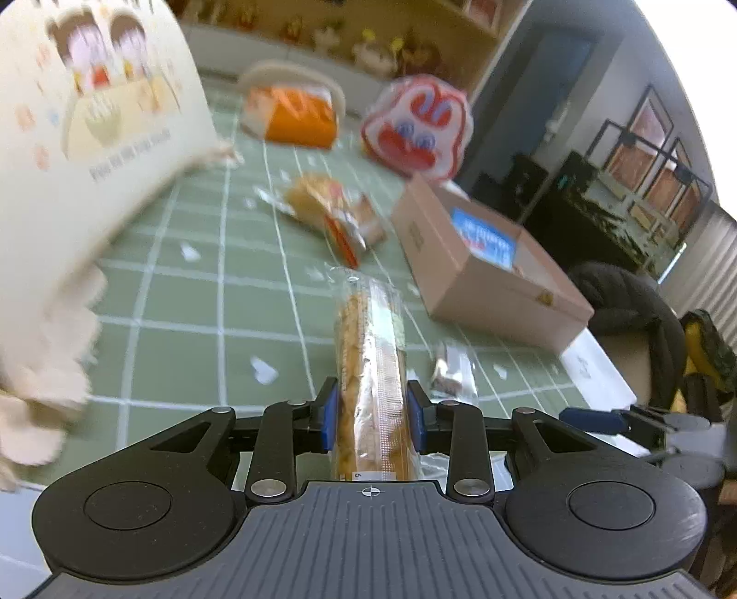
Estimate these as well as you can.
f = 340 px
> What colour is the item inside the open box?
Mostly blue
> Which is nearer to us in this shot, the worktop located at 194,295 or the box located at 484,272?
worktop
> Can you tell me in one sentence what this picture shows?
A black gripper holds a long pack in clear wrapping over a table with an open box and several other packaged items on it.
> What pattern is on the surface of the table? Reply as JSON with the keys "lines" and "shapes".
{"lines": "white grid", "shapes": "small white hearts"}
